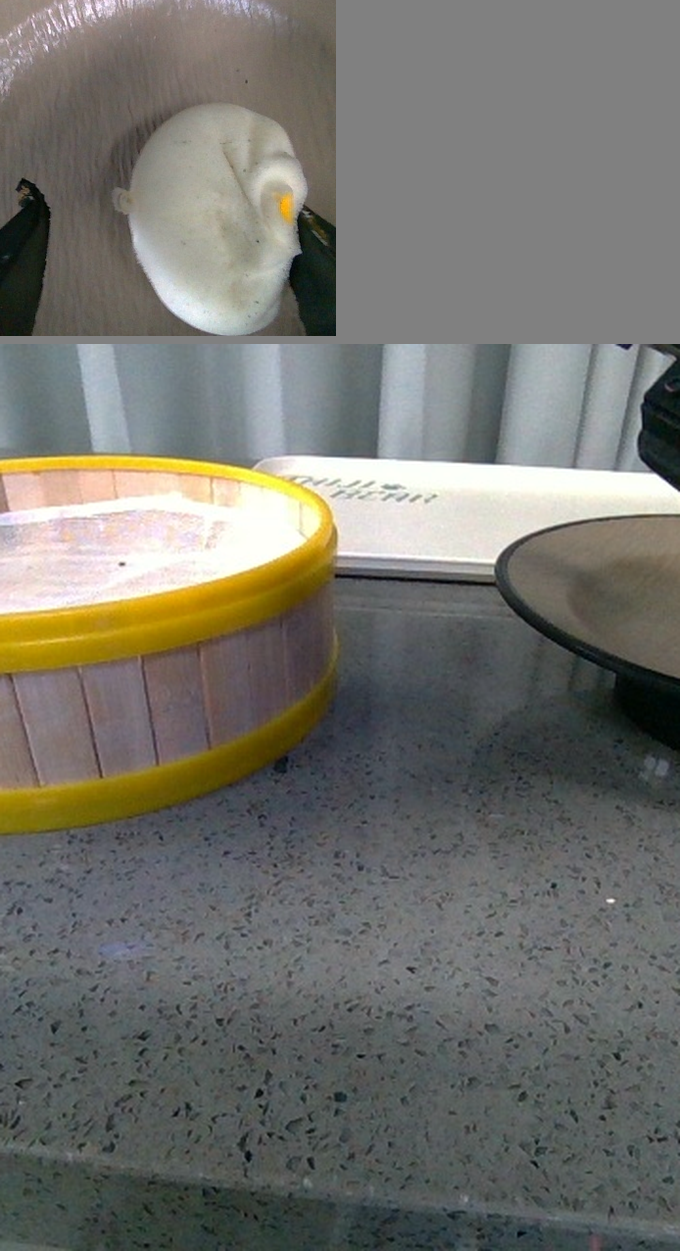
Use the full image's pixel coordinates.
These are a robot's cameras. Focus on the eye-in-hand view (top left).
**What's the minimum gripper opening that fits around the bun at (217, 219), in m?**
0.044 meters

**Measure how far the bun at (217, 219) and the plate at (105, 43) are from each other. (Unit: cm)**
8.7 centimeters

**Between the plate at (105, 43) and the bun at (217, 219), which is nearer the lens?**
the bun

